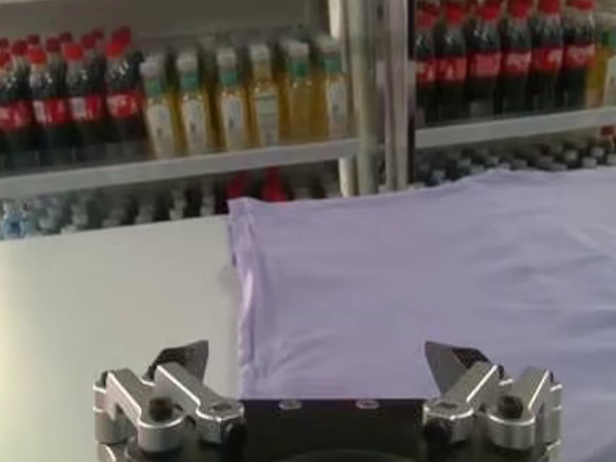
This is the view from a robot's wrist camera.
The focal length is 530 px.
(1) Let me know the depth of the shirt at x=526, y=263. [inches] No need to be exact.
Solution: 18 inches
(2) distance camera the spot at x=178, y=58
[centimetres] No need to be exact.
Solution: 106 centimetres
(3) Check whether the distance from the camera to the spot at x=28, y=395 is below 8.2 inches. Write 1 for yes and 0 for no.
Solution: 0
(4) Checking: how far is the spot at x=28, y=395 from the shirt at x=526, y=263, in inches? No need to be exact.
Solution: 15 inches
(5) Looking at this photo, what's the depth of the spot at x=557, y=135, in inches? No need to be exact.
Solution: 58 inches
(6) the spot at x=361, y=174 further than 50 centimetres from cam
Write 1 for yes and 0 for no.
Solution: 1
